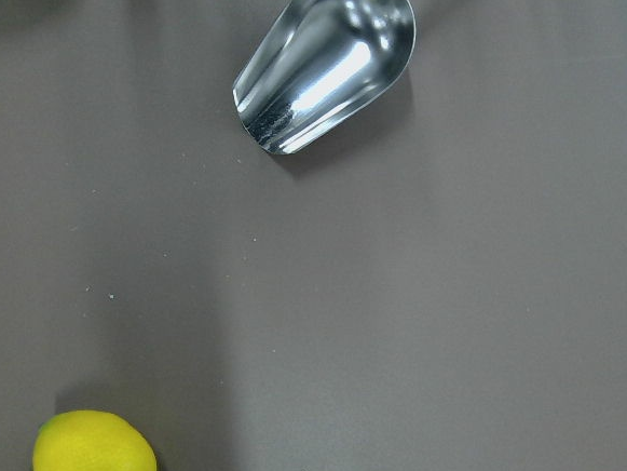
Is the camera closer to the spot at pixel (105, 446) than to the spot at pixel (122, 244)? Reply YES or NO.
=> YES
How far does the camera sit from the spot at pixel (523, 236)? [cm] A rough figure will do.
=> 38 centimeters
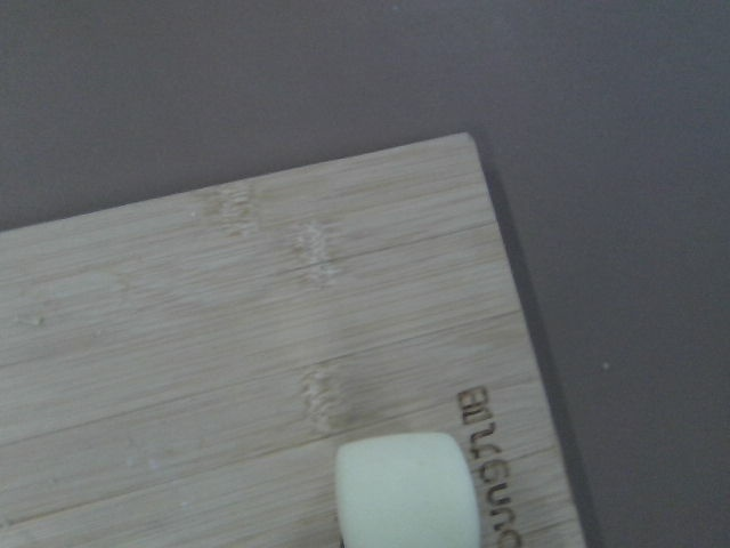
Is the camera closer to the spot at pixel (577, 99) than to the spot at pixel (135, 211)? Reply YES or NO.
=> NO
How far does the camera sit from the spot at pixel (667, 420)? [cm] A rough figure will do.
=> 19 centimeters
